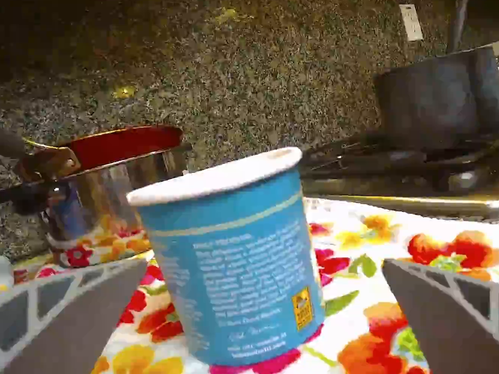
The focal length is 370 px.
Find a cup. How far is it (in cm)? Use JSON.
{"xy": [236, 260], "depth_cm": 14.5}
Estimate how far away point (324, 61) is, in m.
0.90
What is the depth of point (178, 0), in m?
0.72
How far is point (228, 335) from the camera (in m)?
0.15
